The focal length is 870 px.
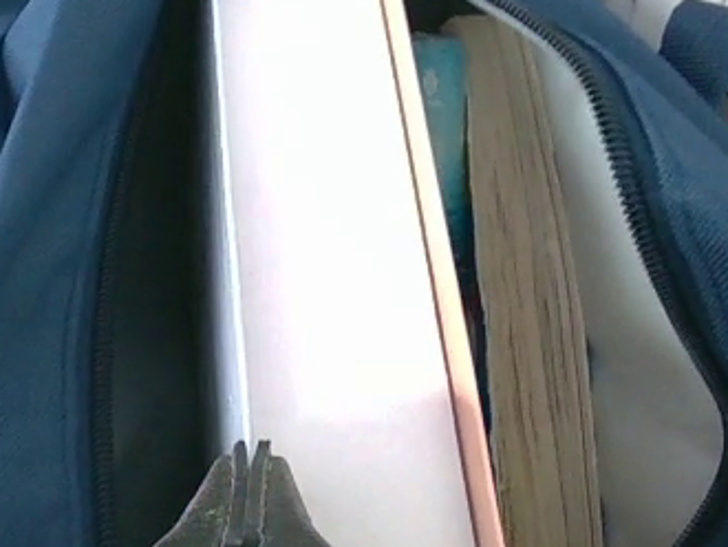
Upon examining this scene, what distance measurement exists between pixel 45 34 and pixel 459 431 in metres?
0.117

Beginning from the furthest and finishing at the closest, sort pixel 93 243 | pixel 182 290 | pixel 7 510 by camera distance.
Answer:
pixel 182 290 > pixel 93 243 > pixel 7 510

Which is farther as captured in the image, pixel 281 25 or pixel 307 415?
pixel 281 25

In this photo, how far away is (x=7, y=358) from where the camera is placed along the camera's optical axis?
0.159 meters

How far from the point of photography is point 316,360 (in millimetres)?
164

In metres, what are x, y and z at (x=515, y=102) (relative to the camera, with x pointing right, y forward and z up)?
(0.035, 0.214, 0.040)

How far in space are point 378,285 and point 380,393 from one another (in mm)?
22

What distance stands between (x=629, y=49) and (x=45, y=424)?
14.1 cm

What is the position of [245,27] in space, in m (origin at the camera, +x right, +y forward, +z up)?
(-0.026, 0.192, 0.053)

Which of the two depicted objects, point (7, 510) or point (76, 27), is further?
point (76, 27)

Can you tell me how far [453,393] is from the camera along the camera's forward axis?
166 millimetres

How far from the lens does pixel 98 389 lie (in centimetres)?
16.5

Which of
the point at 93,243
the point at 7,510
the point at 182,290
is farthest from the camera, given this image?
the point at 182,290

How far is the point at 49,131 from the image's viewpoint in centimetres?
17.5

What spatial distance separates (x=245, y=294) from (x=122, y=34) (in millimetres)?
66

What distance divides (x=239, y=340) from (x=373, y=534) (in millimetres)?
44

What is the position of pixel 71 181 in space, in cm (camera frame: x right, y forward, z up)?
(-6.0, 17.5, 1.9)

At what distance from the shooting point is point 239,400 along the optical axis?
0.159m

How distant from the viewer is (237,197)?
0.175 m

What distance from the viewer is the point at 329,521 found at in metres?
0.152

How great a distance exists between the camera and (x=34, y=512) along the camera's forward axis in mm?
152

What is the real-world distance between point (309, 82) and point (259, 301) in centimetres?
5.2

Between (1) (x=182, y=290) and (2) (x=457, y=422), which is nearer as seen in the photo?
(2) (x=457, y=422)
